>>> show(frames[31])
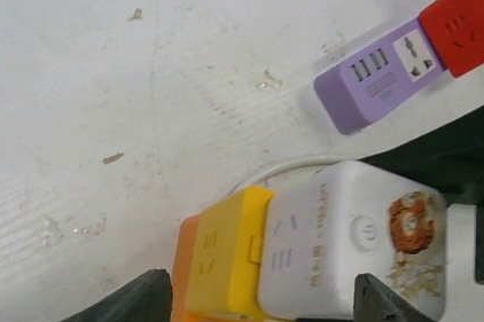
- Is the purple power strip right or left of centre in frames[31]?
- right
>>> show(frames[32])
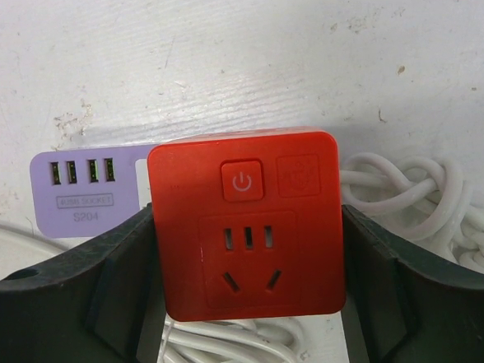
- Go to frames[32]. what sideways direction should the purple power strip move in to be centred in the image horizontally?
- right
